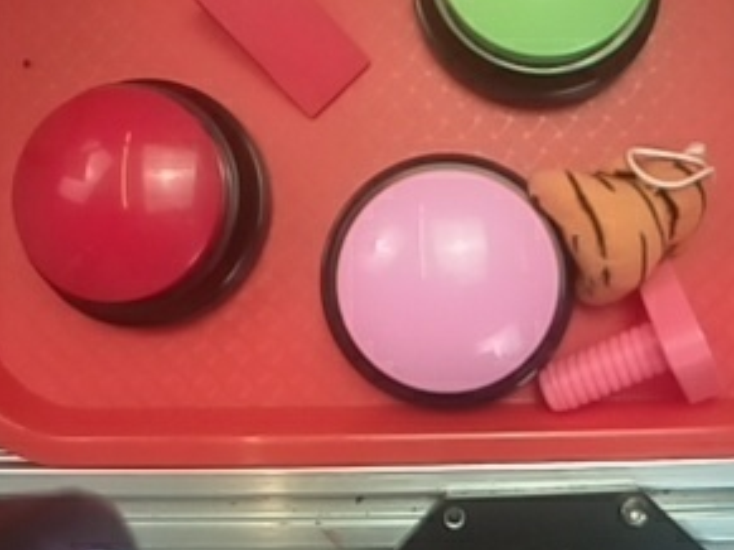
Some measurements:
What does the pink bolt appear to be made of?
Plastic

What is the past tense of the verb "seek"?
Sought

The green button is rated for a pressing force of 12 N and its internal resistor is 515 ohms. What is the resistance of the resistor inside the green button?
515 ohms

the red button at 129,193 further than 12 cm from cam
yes

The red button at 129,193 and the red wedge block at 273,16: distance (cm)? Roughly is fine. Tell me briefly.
About 8 cm.

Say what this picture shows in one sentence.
A red tray holds several round domed buttons, a striped plush object, a pink toy bolt and a flat red piece.

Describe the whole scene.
A textured red tray holds red, pink and partly visible green dome buttons with black bases. An orange, black-striped soft object with a white loop lies beside the pink button, near a pink toy bolt, and a flat red piece is at the top. Below the tray there is a silver metal surface with a black bracket fixed to it and a dark, blurry shape in the corner.

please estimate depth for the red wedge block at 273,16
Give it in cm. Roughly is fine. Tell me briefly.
Looks like 29 cm.

